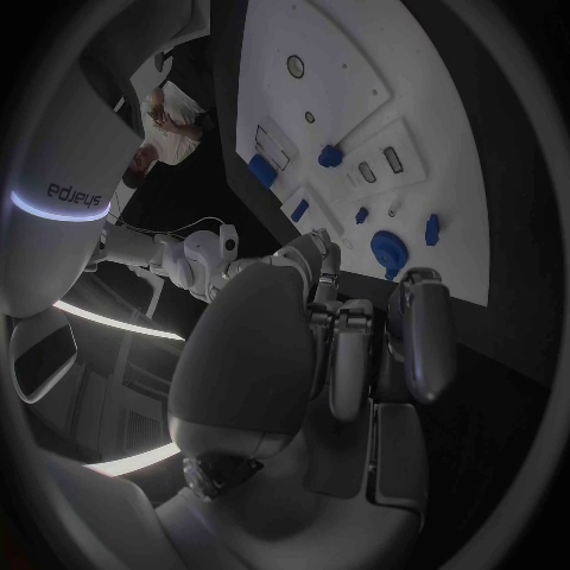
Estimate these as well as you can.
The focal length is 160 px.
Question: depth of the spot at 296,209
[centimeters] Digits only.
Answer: 27.3

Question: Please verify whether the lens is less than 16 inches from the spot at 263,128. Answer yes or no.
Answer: Yes

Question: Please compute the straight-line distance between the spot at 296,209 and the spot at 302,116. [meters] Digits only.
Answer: 0.135

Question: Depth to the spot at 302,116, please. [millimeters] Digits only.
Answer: 148

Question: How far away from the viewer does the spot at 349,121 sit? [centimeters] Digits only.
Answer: 11.6

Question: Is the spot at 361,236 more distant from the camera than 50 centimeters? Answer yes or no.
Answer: No

